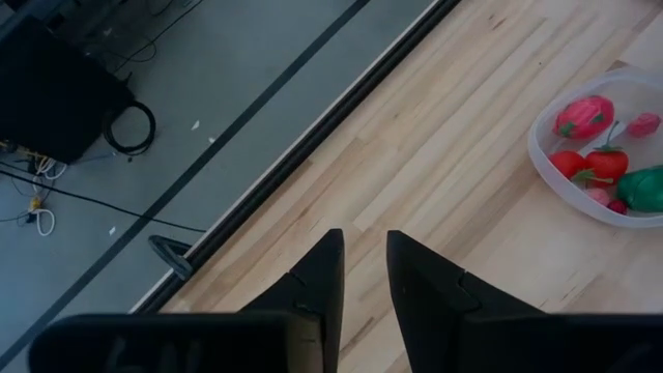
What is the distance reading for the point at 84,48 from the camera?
91.26 inches

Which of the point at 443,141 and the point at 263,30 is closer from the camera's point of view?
the point at 443,141

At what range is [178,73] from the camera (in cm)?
212.5

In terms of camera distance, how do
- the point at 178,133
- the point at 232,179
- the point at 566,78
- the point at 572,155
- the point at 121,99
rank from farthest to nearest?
the point at 121,99, the point at 178,133, the point at 232,179, the point at 566,78, the point at 572,155

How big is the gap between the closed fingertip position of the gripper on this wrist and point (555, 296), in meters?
0.367

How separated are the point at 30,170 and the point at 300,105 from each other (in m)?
1.854

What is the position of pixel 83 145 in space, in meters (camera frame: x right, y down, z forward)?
(-1.556, -0.273, 2.060)

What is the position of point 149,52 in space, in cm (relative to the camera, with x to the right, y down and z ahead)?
(-128.0, -95.3, 230.8)

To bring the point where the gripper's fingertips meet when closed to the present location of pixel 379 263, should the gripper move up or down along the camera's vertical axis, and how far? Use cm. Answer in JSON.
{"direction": "down", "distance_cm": 7.9}

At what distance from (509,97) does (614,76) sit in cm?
12.3

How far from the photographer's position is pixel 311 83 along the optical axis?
1771 millimetres

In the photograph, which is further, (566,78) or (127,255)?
(127,255)

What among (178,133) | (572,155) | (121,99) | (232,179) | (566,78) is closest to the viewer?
(572,155)

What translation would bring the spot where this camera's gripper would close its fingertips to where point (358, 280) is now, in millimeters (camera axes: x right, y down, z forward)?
(23, 101, 335)

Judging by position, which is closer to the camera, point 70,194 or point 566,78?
point 566,78

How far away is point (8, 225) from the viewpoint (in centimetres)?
206.2

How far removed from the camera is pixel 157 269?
161.6 cm

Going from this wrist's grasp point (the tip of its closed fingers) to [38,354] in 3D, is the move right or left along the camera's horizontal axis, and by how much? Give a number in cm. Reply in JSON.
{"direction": "left", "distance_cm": 4.2}

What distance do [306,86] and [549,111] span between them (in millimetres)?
1492

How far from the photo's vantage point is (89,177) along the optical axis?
2.010 m

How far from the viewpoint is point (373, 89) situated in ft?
1.810

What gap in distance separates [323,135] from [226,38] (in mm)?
1916

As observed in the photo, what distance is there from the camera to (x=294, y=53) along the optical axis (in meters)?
1.892

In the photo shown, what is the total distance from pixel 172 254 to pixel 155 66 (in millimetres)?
2154

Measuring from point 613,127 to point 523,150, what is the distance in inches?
4.13

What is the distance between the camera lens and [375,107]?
0.539 metres

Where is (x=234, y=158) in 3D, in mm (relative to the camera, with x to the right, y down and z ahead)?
(-514, -163, 1737)
